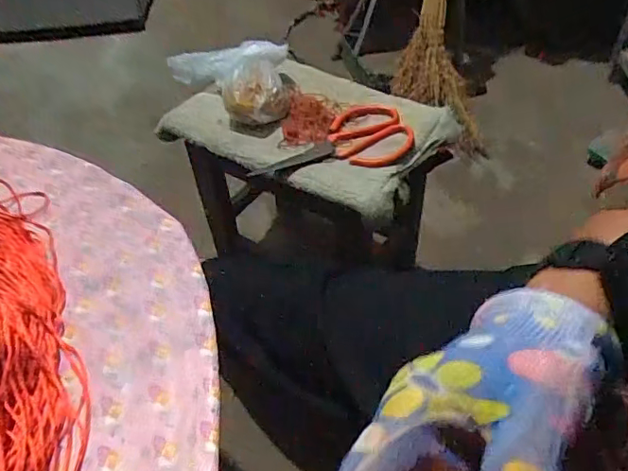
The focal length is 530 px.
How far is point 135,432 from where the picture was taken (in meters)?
0.356

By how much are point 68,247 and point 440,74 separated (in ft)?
2.790

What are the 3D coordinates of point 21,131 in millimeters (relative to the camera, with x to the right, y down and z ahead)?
(-750, -266, 1360)

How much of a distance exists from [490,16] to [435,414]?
128.5 centimetres

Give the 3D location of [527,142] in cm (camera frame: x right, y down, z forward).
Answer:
(43.9, -19.2, 109.1)

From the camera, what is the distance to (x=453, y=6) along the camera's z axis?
1189mm

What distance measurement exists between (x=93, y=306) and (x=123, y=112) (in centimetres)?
99.0

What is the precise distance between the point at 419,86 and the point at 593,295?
2.986 feet

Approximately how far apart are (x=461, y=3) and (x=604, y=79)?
1.286 feet

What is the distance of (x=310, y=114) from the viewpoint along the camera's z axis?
67.3 centimetres

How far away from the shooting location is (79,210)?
497 mm

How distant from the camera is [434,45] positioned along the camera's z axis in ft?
3.513

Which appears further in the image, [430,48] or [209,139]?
[430,48]

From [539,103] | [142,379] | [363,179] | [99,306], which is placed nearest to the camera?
[142,379]

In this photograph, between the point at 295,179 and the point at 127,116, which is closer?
the point at 295,179

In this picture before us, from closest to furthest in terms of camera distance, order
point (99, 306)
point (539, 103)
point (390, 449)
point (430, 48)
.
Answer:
1. point (390, 449)
2. point (99, 306)
3. point (430, 48)
4. point (539, 103)

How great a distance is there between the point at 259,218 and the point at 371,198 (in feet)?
1.599

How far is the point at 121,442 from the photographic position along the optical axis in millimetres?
353

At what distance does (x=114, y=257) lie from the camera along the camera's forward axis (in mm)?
455

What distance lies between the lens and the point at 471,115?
3.630ft

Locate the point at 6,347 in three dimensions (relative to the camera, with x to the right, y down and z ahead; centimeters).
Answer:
(-21.9, 8.0, 37.8)

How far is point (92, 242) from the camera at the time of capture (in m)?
0.469

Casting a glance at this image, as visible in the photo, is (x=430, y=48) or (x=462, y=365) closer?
(x=462, y=365)
